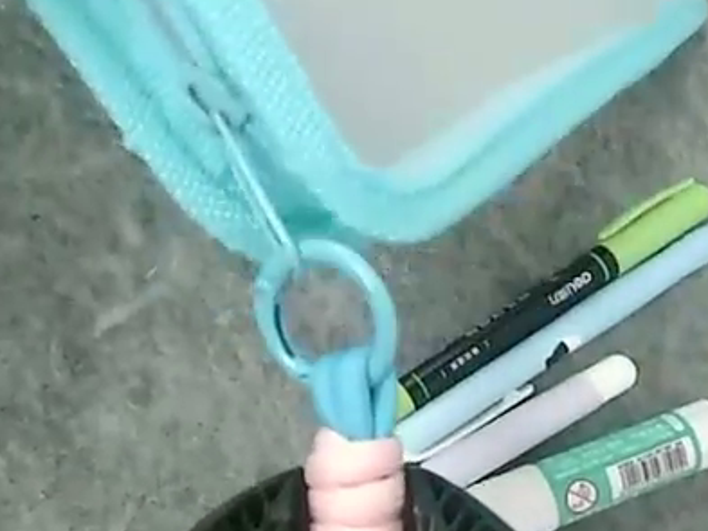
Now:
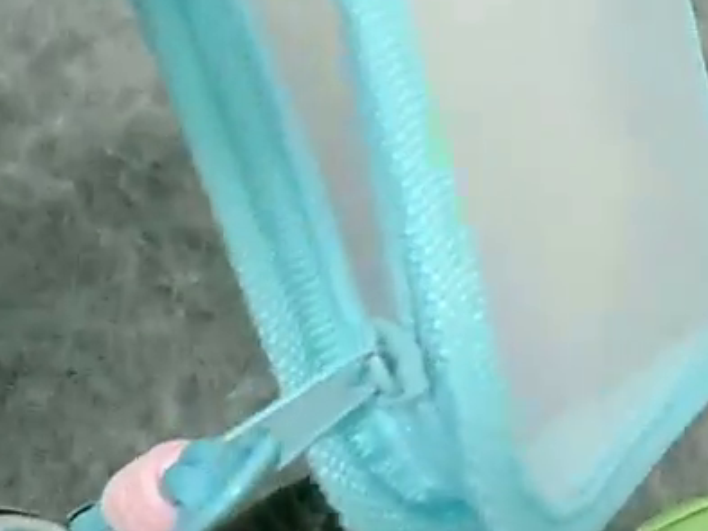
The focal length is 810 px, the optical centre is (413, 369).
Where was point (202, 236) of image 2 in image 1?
hidden
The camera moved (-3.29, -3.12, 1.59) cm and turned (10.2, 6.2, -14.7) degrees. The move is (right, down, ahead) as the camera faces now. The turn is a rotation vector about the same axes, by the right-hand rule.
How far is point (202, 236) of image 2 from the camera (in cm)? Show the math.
Match in image 1: hidden, so can't triangulate
Estimated depth: about 21.4 cm
